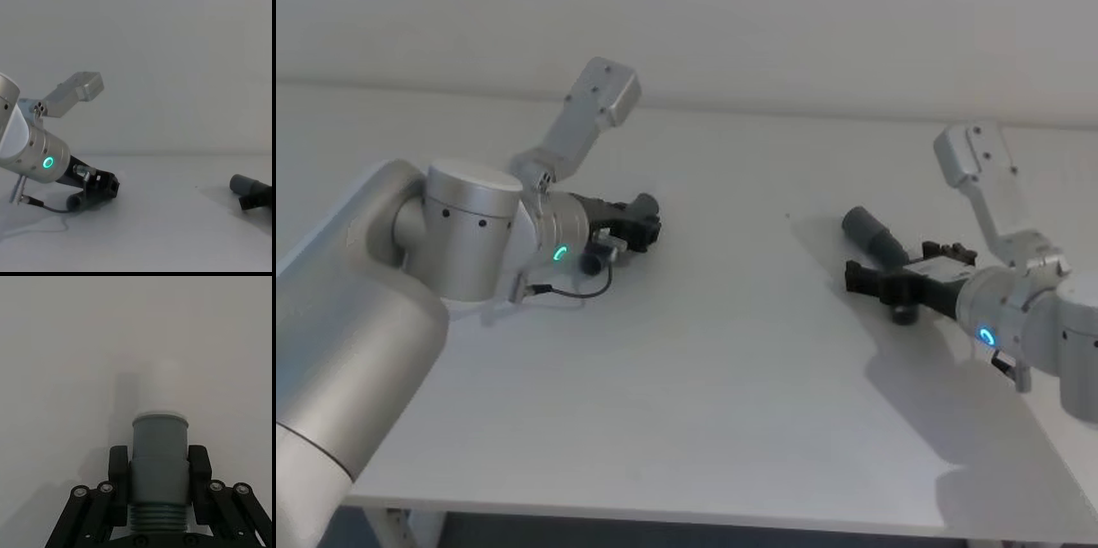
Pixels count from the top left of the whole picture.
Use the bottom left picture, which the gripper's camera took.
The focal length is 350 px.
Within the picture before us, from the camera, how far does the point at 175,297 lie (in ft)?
0.64

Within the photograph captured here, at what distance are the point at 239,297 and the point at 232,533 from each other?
0.13m

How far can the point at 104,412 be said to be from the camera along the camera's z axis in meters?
0.19

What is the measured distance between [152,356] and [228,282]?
6.1 cm

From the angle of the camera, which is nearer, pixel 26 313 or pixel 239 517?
pixel 239 517

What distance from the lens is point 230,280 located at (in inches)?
7.74

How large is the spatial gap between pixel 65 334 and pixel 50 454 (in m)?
0.07

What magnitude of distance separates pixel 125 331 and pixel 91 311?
24 mm

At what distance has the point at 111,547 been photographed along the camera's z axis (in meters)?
0.11

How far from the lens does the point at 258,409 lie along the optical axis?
0.17 meters

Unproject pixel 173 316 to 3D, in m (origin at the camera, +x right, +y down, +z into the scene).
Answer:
(0.020, -0.051, 0.191)

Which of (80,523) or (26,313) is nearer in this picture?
(80,523)

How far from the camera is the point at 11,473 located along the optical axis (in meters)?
0.17

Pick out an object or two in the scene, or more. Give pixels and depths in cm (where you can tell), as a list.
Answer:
- matte white spigot (160,386)
- dark ribbed hose (156,517): 14.5 cm

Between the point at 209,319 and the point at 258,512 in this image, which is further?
the point at 209,319

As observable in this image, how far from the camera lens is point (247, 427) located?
162mm

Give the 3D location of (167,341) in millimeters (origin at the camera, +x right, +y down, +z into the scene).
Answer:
(17, -38, 188)

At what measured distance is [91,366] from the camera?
19.2 centimetres
